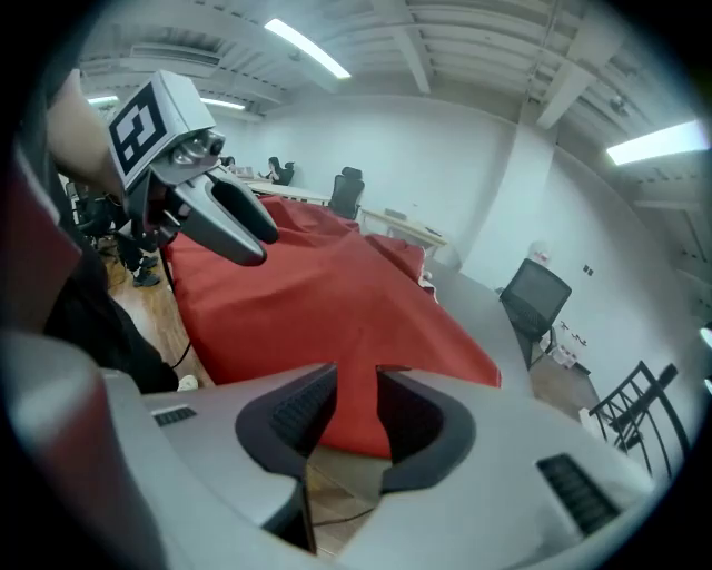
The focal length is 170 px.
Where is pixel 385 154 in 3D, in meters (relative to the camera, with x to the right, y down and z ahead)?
(0.449, -1.986, 2.226)

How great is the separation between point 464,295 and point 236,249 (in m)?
0.562

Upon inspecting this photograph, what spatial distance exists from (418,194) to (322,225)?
2.255 metres

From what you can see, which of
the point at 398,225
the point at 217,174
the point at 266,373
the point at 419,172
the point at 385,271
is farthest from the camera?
the point at 419,172

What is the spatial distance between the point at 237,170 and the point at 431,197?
3556 mm

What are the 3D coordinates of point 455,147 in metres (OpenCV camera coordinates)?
(1.340, -1.819, 1.713)

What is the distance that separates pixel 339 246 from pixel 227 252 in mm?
332

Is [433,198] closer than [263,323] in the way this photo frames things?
No

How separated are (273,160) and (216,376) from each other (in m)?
3.888

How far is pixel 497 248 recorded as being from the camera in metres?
1.760

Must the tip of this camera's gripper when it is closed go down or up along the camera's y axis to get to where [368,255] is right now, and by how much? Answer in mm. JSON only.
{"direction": "up", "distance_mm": 120}

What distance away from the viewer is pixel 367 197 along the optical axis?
263.3 cm

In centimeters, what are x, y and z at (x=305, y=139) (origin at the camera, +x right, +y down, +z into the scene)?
(-106.6, -295.7, 279.6)

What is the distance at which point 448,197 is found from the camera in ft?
6.618

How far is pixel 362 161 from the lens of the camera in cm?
245.4

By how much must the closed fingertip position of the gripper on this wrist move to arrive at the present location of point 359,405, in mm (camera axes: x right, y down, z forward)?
(11, 89, 60)

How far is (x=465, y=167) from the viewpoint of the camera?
175.5 cm

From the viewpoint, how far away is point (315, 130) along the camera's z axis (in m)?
2.621

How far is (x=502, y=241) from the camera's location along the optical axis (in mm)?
1697

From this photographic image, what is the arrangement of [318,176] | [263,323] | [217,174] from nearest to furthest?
[217,174] < [263,323] < [318,176]

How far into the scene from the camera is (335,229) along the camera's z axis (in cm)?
52.3

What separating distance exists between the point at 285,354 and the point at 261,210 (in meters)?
0.180

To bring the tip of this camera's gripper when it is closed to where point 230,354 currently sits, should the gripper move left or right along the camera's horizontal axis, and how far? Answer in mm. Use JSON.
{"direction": "left", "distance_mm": 154}

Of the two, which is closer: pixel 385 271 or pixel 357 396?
pixel 357 396

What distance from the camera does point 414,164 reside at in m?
2.084

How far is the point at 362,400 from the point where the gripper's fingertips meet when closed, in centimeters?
10.9
